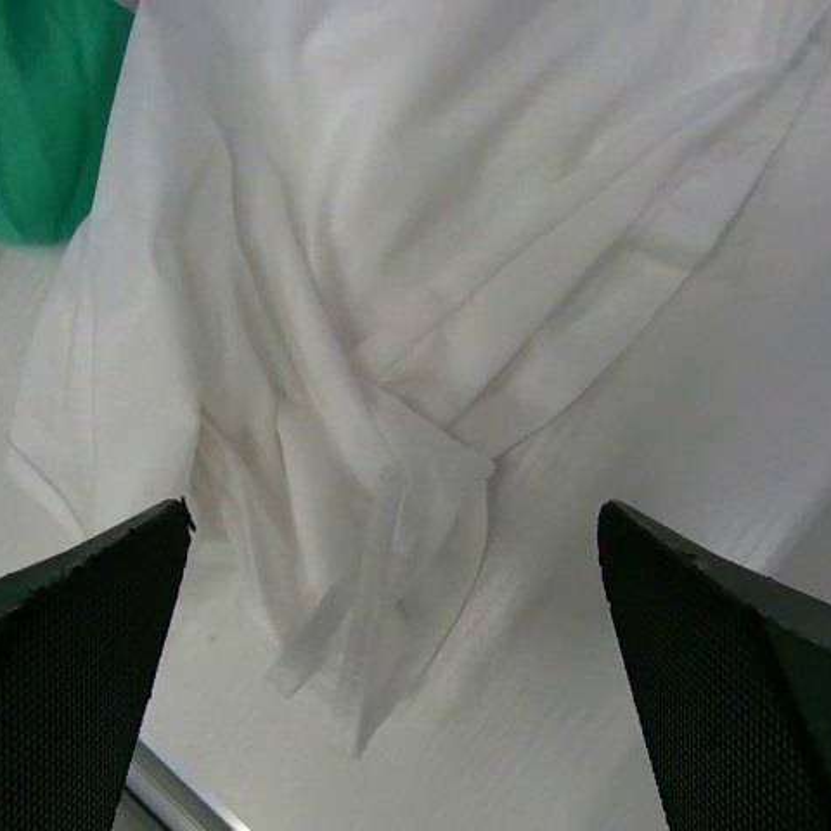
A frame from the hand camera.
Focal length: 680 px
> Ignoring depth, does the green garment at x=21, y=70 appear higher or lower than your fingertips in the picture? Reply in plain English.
In the picture, the green garment at x=21, y=70 appears higher than the fingertips.
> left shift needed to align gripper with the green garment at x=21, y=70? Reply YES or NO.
YES
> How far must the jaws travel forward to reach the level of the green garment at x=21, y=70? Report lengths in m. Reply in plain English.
Around 0.144m forward.
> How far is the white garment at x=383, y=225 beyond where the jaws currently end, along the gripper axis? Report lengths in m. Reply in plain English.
0.107m.
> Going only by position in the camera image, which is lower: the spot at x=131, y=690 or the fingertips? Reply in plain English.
The spot at x=131, y=690 is lower in the camera image.
